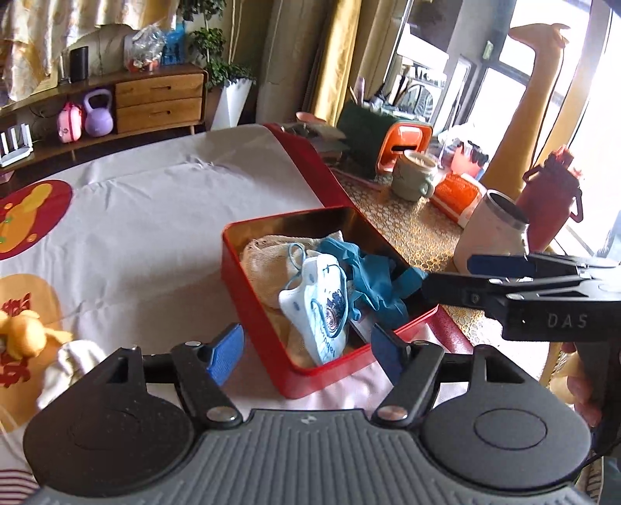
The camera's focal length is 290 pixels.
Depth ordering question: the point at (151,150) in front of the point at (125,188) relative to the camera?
no
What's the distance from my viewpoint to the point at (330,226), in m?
0.390 m
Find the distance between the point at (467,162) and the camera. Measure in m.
2.252 m
